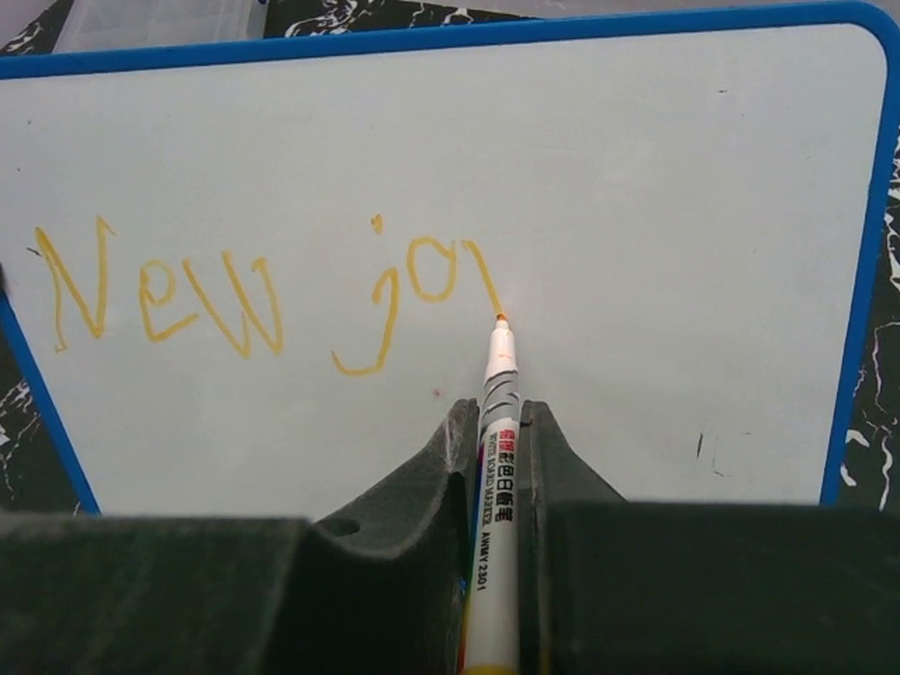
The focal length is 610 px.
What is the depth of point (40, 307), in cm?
20.2
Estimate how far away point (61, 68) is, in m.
0.17
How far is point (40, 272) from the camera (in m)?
0.20
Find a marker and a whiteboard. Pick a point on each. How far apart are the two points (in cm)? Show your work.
Marker: at (490, 646), depth ≈ 8.0 cm
Whiteboard: at (281, 190), depth ≈ 18.8 cm
Difference across the image ≈ 11.3 cm
Depth difference = 18.8 − 8.0 = 10.8 cm
Total distance = √(difference across the image² + depth difference²) = √(11.3² + 10.8²) = 15.6 cm
